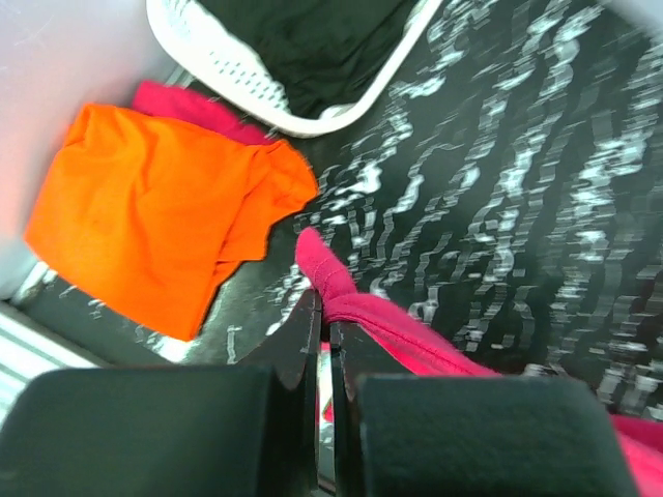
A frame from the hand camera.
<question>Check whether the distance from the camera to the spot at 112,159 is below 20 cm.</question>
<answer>nope</answer>
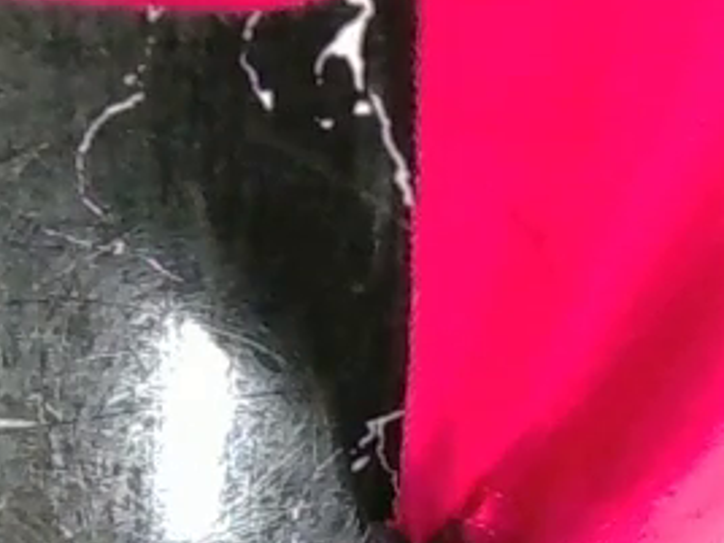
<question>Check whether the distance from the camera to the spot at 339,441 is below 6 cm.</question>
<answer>nope</answer>
